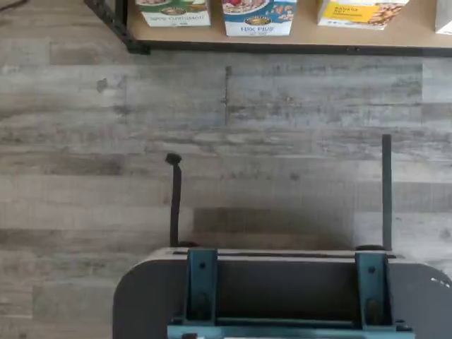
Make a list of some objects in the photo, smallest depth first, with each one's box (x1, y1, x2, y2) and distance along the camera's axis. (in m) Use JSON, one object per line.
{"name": "cereal box", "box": [222, 0, 297, 37], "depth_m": 0.773}
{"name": "wooden shelf", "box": [128, 0, 452, 48], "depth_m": 0.846}

